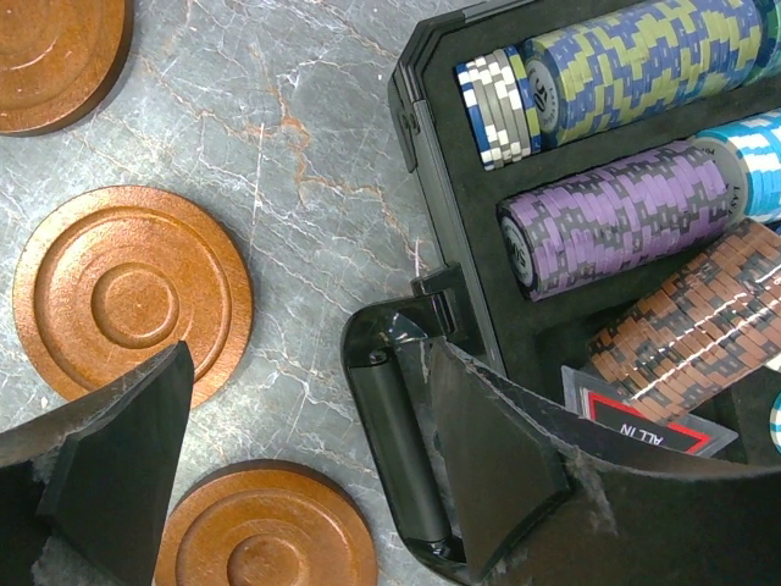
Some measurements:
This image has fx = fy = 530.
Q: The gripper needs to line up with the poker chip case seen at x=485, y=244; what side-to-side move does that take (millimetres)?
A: 65 millimeters right.
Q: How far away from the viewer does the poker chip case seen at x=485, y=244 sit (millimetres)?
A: 197 millimeters.
